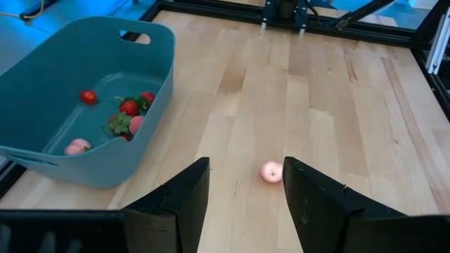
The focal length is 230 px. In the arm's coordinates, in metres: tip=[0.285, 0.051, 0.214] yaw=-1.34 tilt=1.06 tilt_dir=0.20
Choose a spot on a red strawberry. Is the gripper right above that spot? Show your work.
Red strawberry: at (129, 107)
Where the gripper would land: below the image
Gap right in the image ≈ -0.168 m
Gap up in the image ≈ 0.223 m
Image right, in the arm's axes = (cos(yaw), sin(yaw)) = (cos(-1.34), sin(-1.34)) = (0.229, -0.973)
Image up, in the arm's axes = (-sin(yaw), cos(yaw)) = (0.973, 0.229)
Move = gap right * image right + gap up * image up = -0.168 * (0.229, -0.973) + 0.223 * (0.973, 0.229) = (0.179, 0.215) m
Goal = tip + move = (0.285, 0.051) + (0.179, 0.215) = (0.464, 0.266) m
Length of the move = sqrt(0.179^2 + 0.215^2) = 0.280 m
Lined up (within 0.02 m)? 0.280 >= 0.02, so no
